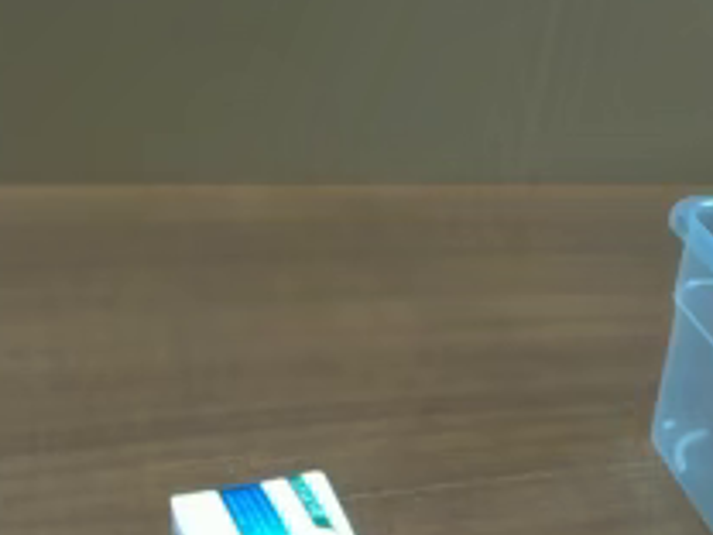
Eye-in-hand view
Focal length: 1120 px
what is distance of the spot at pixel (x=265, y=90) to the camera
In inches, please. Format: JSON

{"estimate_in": 23.8}

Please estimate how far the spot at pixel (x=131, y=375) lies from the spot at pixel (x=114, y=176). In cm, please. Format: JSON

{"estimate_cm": 18.8}

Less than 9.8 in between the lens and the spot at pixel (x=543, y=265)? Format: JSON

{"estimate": false}

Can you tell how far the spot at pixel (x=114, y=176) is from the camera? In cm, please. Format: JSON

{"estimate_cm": 61.4}

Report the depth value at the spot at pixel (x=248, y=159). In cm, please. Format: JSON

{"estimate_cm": 62.3}

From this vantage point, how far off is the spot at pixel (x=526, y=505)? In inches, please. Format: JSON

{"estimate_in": 15.6}

